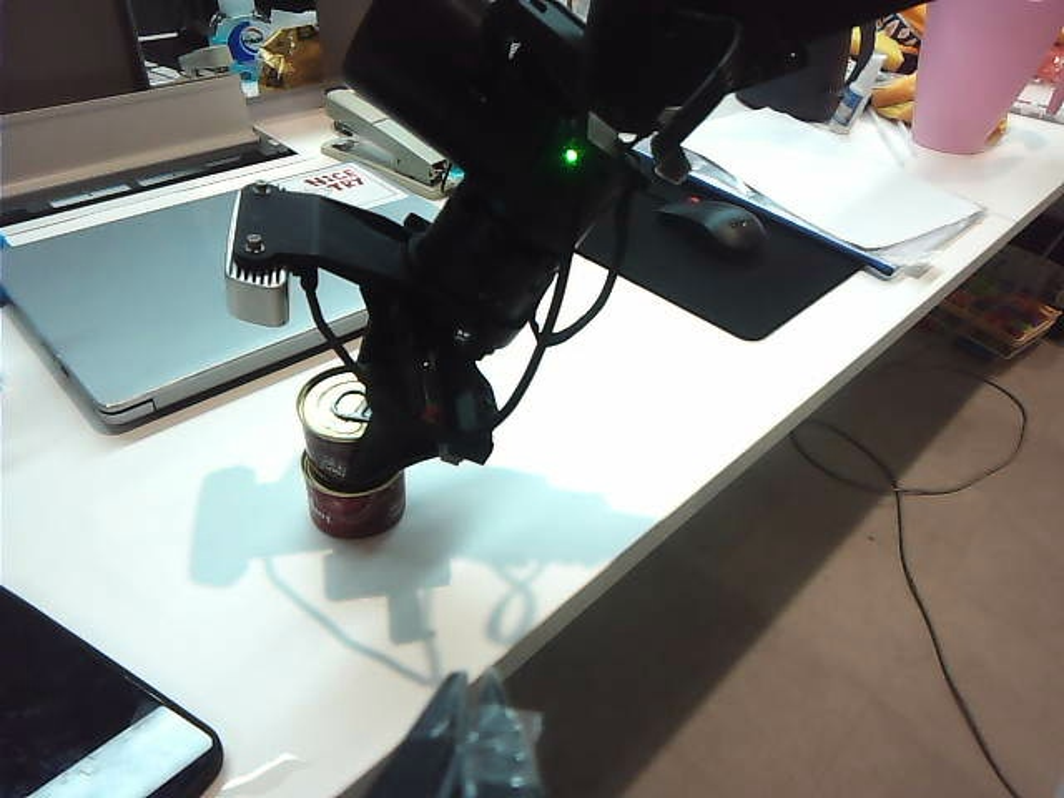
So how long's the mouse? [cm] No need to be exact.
9

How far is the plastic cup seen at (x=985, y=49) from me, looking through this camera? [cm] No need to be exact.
84

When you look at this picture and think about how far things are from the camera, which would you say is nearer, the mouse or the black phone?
black phone

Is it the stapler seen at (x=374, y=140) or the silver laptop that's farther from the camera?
stapler

